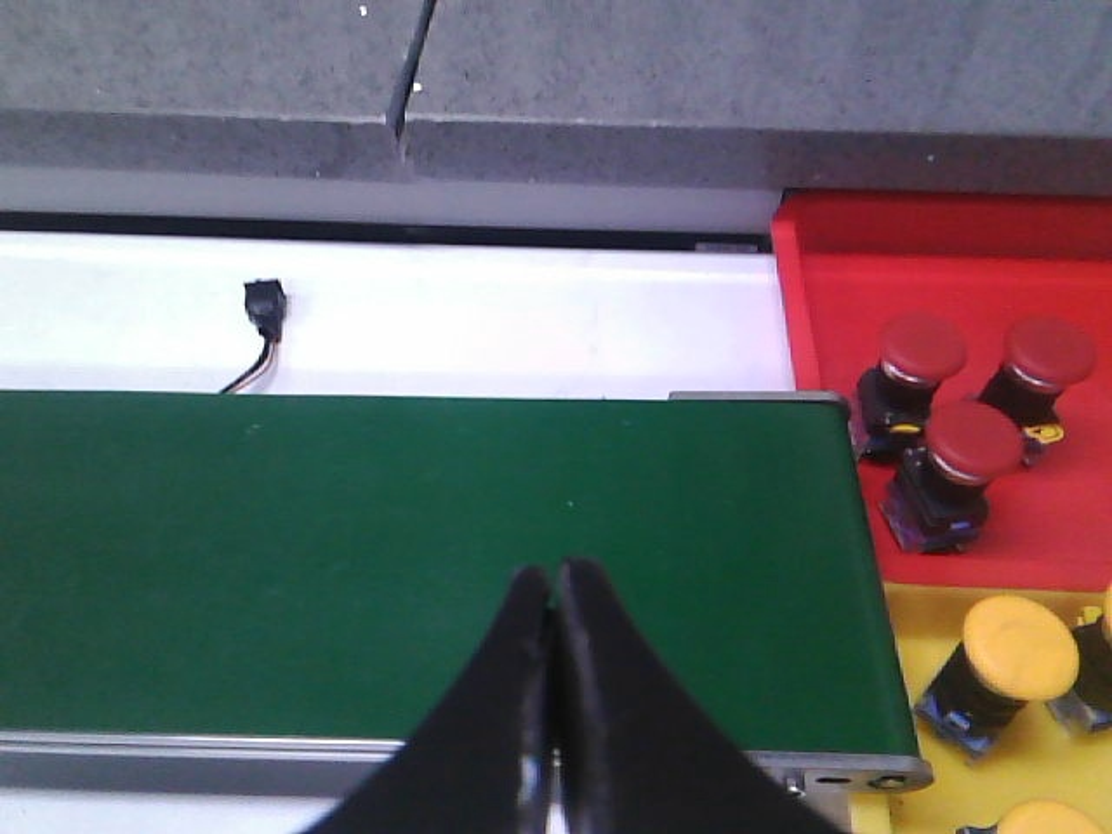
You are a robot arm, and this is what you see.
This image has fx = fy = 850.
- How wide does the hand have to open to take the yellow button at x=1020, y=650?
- 3.7 cm
